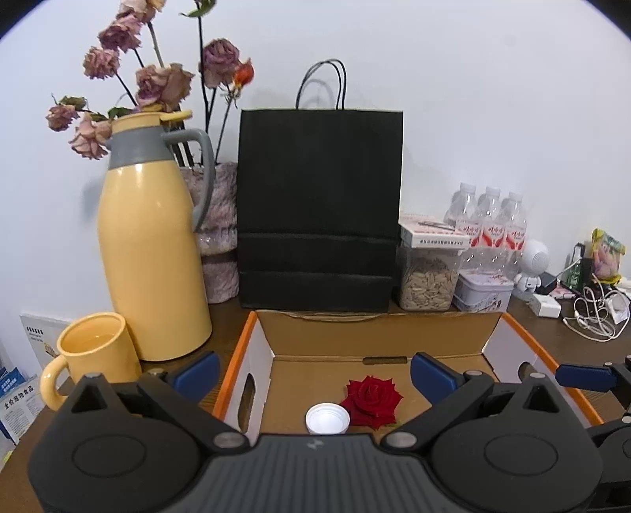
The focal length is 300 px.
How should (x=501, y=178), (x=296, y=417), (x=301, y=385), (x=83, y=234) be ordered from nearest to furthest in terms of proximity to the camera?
(x=296, y=417) < (x=301, y=385) < (x=501, y=178) < (x=83, y=234)

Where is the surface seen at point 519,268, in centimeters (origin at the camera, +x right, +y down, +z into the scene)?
(45.7, -3.7, 54.3)

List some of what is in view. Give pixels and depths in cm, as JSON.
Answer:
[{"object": "white round lid", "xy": [327, 419], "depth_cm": 25.3}]

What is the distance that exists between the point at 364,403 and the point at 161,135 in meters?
0.369

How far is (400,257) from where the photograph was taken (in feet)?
1.558

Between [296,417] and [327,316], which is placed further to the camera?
[327,316]

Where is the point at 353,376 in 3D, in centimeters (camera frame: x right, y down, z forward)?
(4.5, 10.8, 33.2)

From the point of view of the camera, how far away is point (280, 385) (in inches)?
12.48

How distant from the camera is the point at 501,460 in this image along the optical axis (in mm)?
46

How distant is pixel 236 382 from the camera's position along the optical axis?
235 millimetres

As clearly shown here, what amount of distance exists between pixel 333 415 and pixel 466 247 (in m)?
0.312

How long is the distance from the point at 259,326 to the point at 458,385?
0.266 metres

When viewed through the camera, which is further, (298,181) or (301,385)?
(298,181)

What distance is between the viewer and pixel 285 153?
40.5cm

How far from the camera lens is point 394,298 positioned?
526mm

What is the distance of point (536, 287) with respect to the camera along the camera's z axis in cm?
54.2

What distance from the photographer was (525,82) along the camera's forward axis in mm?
402

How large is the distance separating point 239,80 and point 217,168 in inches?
6.55
